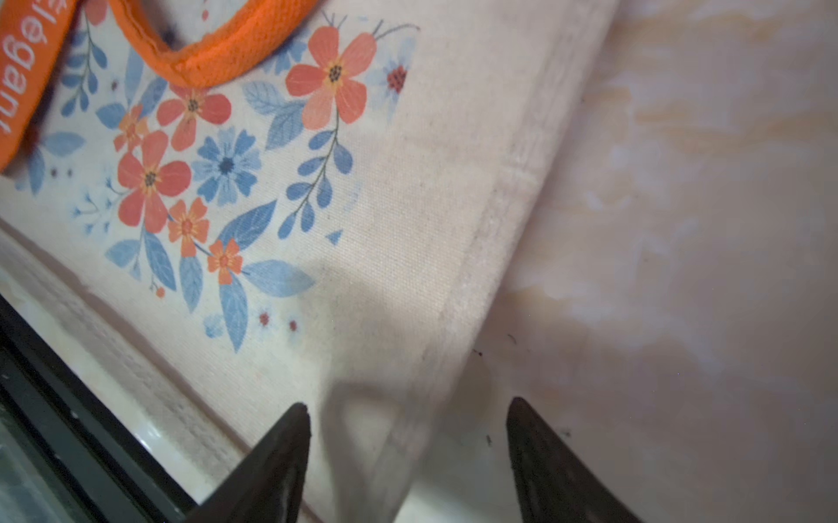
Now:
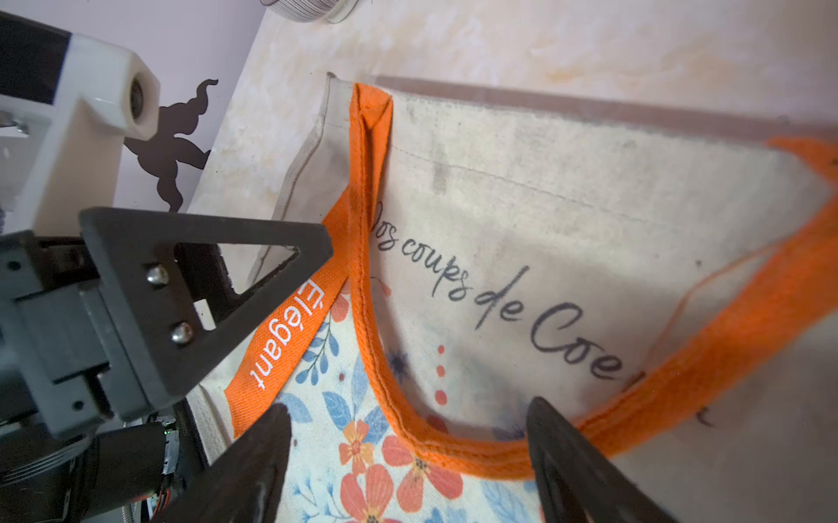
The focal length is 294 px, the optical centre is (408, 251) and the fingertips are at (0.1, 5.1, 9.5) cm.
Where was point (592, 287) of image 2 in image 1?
out of view
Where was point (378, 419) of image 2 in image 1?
[151, 92]
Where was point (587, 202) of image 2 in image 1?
out of view
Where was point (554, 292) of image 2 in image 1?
out of view
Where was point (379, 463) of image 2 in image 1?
[154, 130]
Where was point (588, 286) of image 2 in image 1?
out of view
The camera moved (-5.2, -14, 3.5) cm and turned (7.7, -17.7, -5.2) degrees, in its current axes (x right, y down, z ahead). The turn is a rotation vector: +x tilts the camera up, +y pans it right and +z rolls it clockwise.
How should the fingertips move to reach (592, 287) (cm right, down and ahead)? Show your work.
In image 1: out of view, so can't triangulate
Estimated depth ≈ 10.8 cm
Right of the camera = (x − centre x) × depth / focal length = (592 − 408) × 10.8 / 294 = 6.8 cm
Down from the camera = (y − centre y) × depth / focal length = (287 − 251) × 10.8 / 294 = 1.3 cm
From the fingertips = (right, down, depth) − fingertips = (6.8, 1.3, 10.8) − (0.1, 5.1, 9.5) = (6.7, -3.8, 1.3) cm
Between the fingers? no
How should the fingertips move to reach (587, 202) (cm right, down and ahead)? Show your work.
In image 1: out of view, so can't triangulate
Estimated depth ≈ 10.9 cm
Right of the camera = (x − centre x) × depth / focal length = (587 − 408) × 10.9 / 294 = 6.6 cm
Down from the camera = (y − centre y) × depth / focal length = (202 − 251) × 10.9 / 294 = -1.8 cm
From the fingertips = (right, down, depth) − fingertips = (6.6, -1.8, 10.9) − (0.1, 5.1, 9.5) = (6.5, -6.9, 1.4) cm
Between the fingers? no
